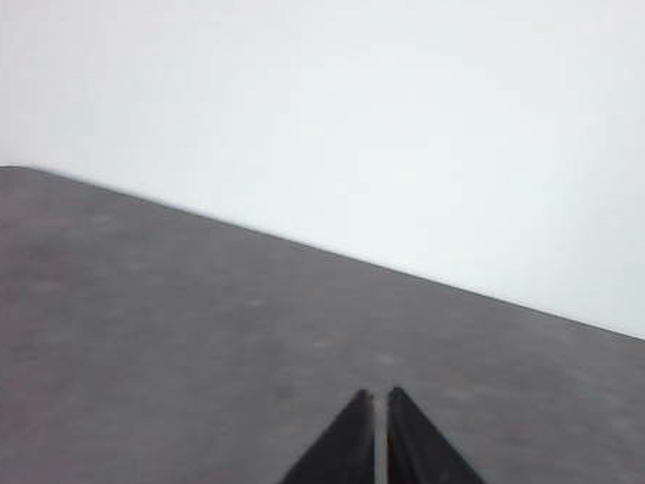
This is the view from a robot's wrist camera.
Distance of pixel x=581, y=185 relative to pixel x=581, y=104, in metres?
0.098 metres
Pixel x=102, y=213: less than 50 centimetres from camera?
nope
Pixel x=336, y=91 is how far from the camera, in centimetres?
69.9 centimetres or so.
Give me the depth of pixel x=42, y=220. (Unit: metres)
Estimated at 0.662 metres.
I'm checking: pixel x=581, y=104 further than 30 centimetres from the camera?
yep
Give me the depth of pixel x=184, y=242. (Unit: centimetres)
That's 71.1 centimetres.
